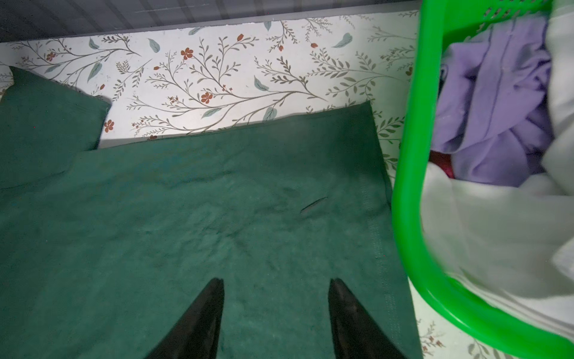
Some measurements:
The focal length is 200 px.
To drop the dark green tee at (158, 216) out of the shot soonest, which way should the camera pan, right or left?
(a) right
(b) left
a
If only the left half of the picture were kept, would the part of the bright green basket at (451, 19) be cropped out?
(a) yes
(b) no
a
